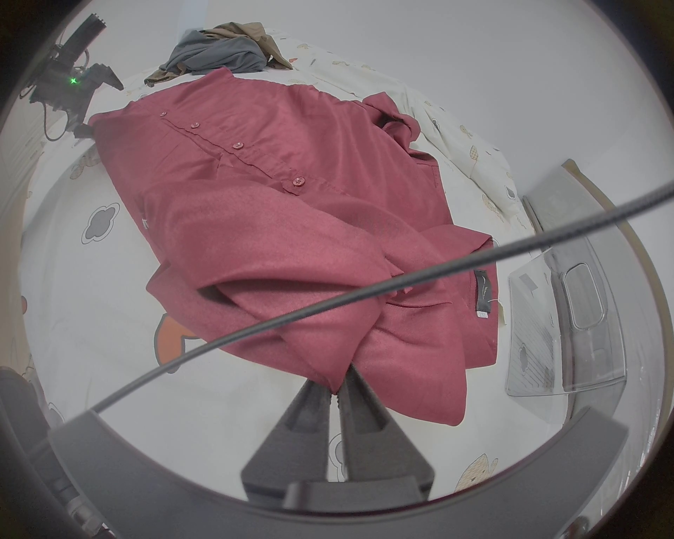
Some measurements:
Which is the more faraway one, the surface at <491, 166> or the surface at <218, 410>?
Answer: the surface at <491, 166>
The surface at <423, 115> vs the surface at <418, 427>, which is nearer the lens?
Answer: the surface at <418, 427>
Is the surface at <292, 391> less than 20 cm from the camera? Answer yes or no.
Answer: yes
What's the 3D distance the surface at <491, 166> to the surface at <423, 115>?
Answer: roughly 23.2 cm
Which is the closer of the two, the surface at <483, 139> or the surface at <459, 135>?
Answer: the surface at <459, 135>
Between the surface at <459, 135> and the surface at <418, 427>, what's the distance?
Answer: roughly 60.9 cm
